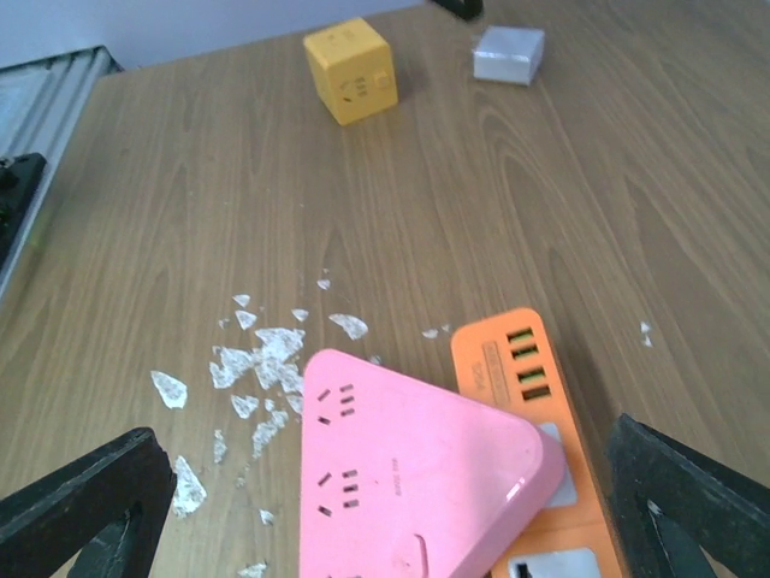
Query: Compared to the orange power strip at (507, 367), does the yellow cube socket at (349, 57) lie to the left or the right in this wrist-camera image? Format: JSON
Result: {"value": "left"}
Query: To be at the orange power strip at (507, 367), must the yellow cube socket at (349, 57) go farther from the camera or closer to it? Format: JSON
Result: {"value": "closer"}
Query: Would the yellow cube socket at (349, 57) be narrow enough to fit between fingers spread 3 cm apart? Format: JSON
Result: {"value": false}
